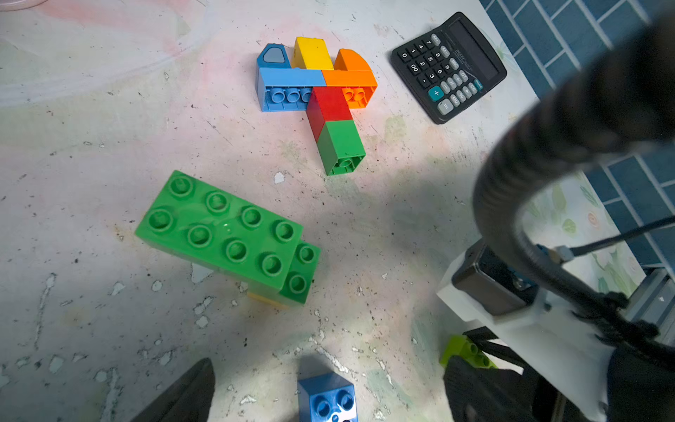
Seen from the camera, the spot at pixel (96, 173) lies at a depth of 18 cm.
Of the pair the blue brick @ (326, 396) and the spot at pixel (410, 130), the one farther out is the spot at pixel (410, 130).
The picture puts the spot at pixel (121, 61) at a depth of 21 cm.
Looking at the spot at pixel (127, 375) and the spot at pixel (313, 262), the one further back is the spot at pixel (127, 375).
